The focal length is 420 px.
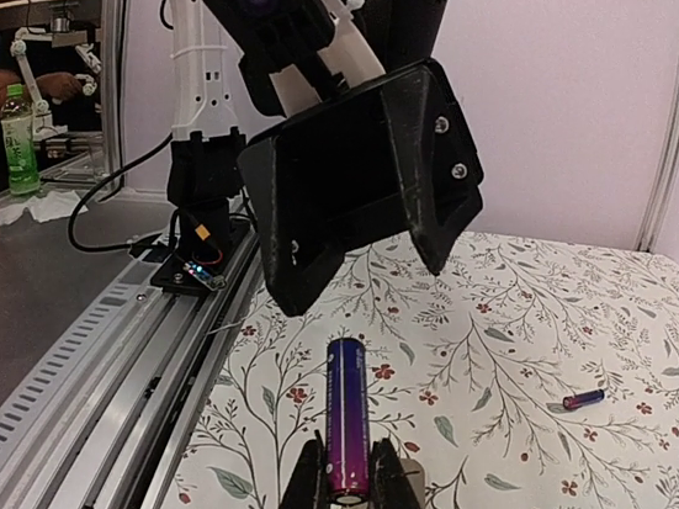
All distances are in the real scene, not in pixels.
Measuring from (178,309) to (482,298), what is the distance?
333 millimetres

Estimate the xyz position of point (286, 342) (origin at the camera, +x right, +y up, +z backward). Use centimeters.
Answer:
(-4.8, -7.9, -37.1)

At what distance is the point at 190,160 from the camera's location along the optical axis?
409 mm

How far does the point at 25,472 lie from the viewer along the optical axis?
0.654 feet

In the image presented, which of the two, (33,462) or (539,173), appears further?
(539,173)

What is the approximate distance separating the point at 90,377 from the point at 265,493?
0.174 m

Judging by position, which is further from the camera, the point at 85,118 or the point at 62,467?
the point at 85,118

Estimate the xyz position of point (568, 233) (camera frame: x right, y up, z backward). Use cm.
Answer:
(43.1, 3.7, -71.1)

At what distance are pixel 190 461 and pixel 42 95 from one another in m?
1.228

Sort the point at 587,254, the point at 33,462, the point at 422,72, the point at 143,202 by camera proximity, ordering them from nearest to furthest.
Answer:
the point at 422,72 < the point at 33,462 < the point at 587,254 < the point at 143,202

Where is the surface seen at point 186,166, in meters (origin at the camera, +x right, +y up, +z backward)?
(-0.159, 0.090, -0.410)

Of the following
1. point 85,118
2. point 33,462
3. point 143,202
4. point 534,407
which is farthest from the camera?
point 85,118

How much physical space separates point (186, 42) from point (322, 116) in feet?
1.008

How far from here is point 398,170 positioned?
12.7 cm

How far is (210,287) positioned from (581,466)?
1.240ft

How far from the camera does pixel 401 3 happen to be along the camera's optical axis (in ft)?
0.657

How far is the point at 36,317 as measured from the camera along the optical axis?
34.6 centimetres

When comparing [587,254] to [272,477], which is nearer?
[272,477]

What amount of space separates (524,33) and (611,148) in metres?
0.266

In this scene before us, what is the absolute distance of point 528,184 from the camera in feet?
2.215

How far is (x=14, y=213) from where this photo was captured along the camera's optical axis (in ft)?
1.789

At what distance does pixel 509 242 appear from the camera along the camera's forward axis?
2.058 ft

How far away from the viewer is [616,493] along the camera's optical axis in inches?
8.74
